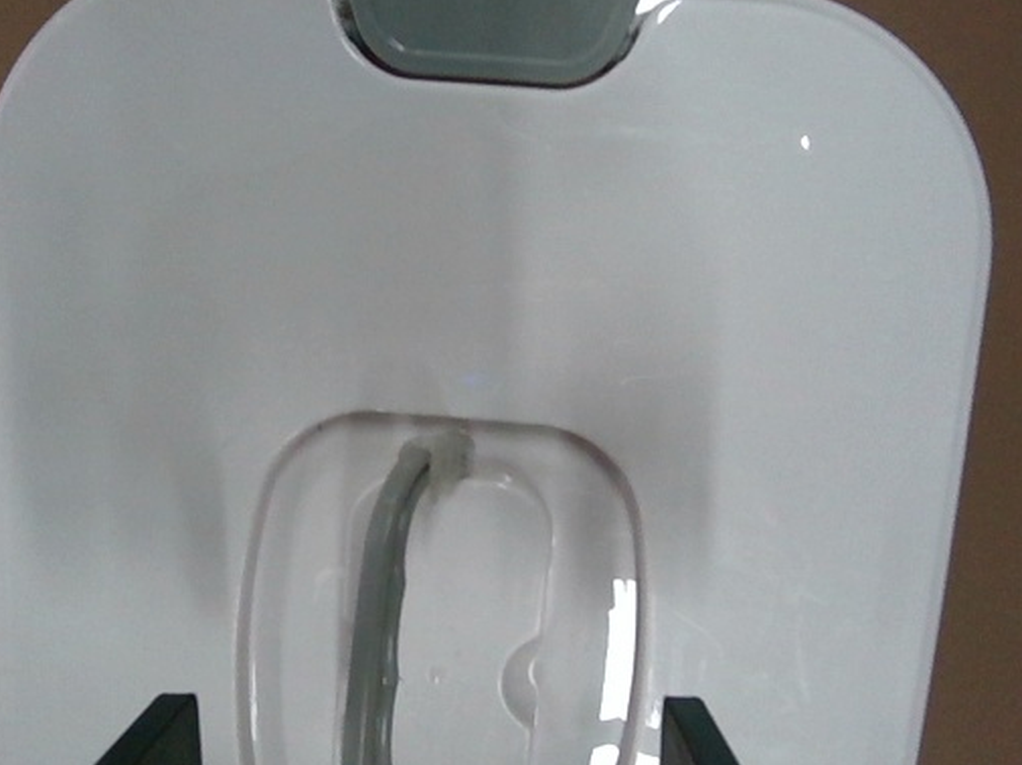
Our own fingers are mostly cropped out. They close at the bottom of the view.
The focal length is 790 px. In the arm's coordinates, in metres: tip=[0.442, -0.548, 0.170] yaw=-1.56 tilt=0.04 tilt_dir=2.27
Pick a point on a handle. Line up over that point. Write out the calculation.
Handle: pixel (387, 616)
Going straight down, the gripper lands at: (441, 684)
Gap right in the picture: about -0.012 m
Gap up in the picture: about 0.020 m
Picture right, in the arm's axes = (cos(yaw), sin(yaw)) = (cos(-1.56), sin(-1.56)) = (0.011, -1.000)
Picture up, in the arm's axes = (-sin(yaw), cos(yaw)) = (1.000, 0.011)
Move = gap right * picture right + gap up * picture up = -0.012 * (0.011, -1.000) + 0.020 * (1.000, 0.011) = (0.020, 0.012) m
New position = tip + move = (0.442, -0.548) + (0.020, 0.012) = (0.462, -0.536) m
Length of the move = sqrt(0.020^2 + 0.012^2) = 0.023 m
Lined up already (within 0.02 m)? 0.023 >= 0.02, so no
